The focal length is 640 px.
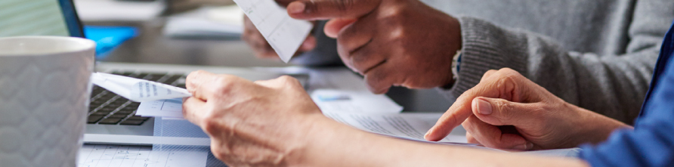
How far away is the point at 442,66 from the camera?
836 mm

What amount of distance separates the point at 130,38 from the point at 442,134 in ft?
3.26

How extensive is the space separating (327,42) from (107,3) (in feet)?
3.92

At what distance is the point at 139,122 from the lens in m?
0.59

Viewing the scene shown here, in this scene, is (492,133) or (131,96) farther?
(492,133)

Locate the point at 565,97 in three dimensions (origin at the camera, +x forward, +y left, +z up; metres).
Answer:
(0.81, -0.29, -0.02)

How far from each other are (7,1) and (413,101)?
53cm

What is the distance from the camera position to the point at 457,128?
72cm

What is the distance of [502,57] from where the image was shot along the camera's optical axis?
32.0 inches

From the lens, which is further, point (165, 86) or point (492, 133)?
point (492, 133)

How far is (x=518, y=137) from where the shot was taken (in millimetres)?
600

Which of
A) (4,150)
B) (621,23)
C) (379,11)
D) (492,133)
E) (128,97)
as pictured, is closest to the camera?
(4,150)

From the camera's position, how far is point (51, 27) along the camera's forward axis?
0.86 meters

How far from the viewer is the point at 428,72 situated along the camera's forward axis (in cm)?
83

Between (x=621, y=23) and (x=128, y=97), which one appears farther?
(x=621, y=23)

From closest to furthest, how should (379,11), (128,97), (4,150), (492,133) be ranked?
(4,150)
(128,97)
(492,133)
(379,11)

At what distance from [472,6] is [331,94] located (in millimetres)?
599

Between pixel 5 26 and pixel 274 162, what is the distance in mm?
479

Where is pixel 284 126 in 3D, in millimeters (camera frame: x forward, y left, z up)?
(414, 34, -28)

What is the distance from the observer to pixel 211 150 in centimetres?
49

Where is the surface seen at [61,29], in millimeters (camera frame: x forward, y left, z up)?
(891, 389, 76)

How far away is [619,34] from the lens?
3.71 feet

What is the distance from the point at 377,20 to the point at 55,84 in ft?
1.68
